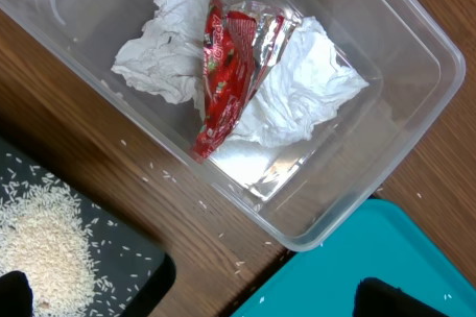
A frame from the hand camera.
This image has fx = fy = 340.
Operator: Suppose the tub at (402, 46) gets bumped leftward in the photo. Does that move it toward the centre?
Robot: Yes
Operator: To set a cup down right next to the tub at (402, 46), which side of the image should it go on, right or left?
Robot: Right
